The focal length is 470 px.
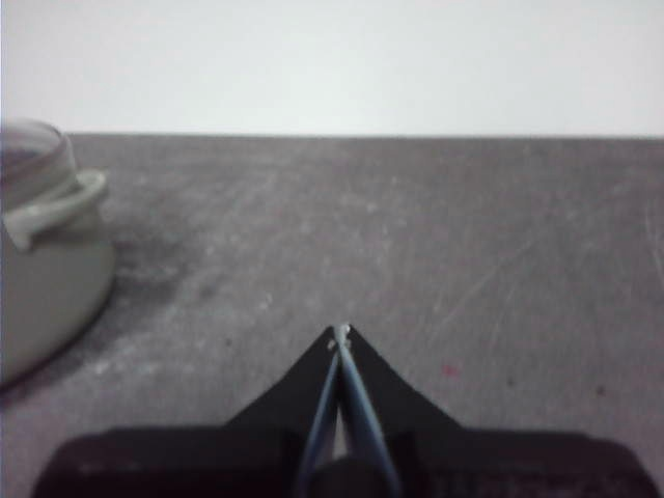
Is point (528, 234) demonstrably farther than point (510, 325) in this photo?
Yes

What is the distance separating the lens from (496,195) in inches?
21.21

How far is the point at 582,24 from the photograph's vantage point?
63.9cm

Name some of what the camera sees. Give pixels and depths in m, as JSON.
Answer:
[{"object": "pot", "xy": [47, 260], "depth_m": 0.300}]

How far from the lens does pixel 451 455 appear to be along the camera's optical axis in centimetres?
5.4

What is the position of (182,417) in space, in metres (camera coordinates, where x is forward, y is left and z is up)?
(0.288, 0.097, -0.104)

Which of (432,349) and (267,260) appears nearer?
(432,349)

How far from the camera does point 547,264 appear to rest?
1.346 feet

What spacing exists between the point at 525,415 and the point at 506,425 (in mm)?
14

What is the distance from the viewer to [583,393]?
285 millimetres

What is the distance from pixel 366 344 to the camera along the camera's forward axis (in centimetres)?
12.0

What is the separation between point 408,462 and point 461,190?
0.525 metres

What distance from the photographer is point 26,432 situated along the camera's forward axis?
28.5cm

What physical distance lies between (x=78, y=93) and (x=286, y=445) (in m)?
0.975

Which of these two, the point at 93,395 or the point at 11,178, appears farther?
the point at 93,395

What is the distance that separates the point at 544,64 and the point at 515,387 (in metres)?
0.549

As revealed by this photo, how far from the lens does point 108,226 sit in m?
0.529

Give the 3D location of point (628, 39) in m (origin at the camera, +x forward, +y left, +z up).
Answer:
(0.637, -0.392, 0.283)
